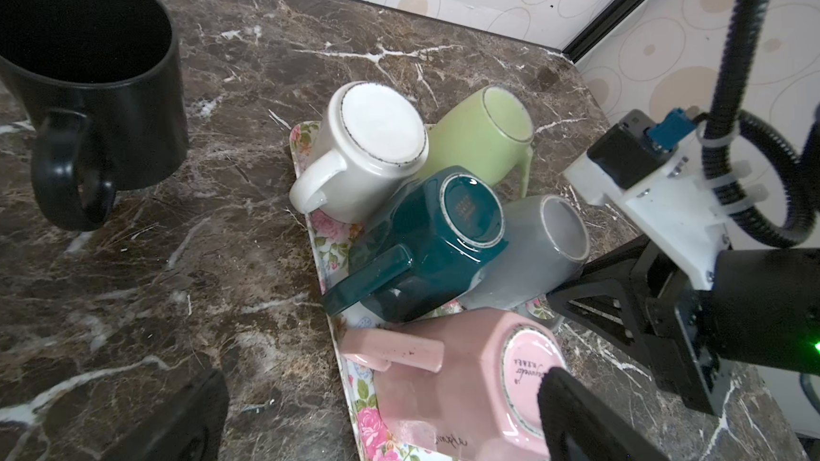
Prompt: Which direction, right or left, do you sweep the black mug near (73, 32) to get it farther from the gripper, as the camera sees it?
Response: left

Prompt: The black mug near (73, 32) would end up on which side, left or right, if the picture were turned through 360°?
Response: left

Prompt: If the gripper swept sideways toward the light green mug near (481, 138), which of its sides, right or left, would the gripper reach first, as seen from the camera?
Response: left

